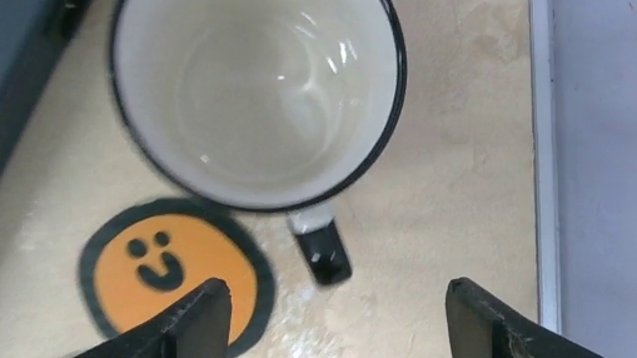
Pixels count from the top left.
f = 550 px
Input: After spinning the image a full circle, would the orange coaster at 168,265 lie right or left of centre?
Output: Left
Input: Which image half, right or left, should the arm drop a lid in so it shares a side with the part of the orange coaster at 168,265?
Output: Left
